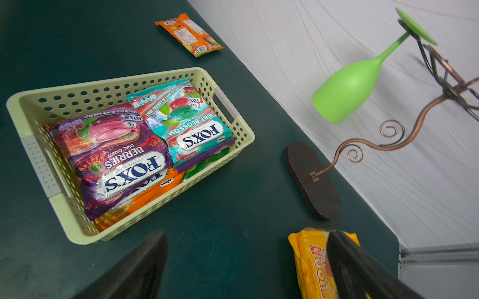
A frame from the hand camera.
Q: Suppose a toss meant for the yellow packet at x=308, y=241 hit the purple packet at x=113, y=152 instead. Did it go wide to the right or left of the target, as seen by the camera?
A: Left.
Q: Suppose this picture is shown in an ordinary, unmirrored preview. Does the purple packet at x=113, y=152 appear on the left or right side of the yellow packet at x=308, y=241?
A: Left.
Q: If the image is read out row by row starting from the top, is the purple packet at x=113, y=152 reached before the yellow packet at x=308, y=241?
A: Yes.
